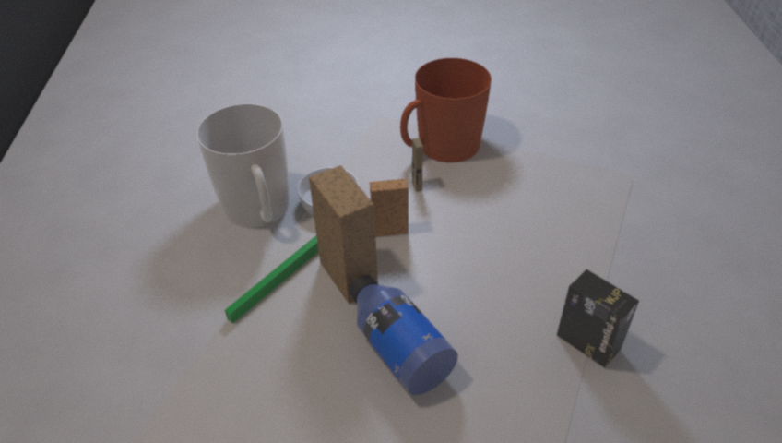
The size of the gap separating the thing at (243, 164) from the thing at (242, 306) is 4.8 centimeters.
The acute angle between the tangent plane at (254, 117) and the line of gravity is 1°.
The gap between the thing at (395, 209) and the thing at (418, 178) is 5.9 centimeters.
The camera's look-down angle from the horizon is 44°.
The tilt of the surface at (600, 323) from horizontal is 90°.
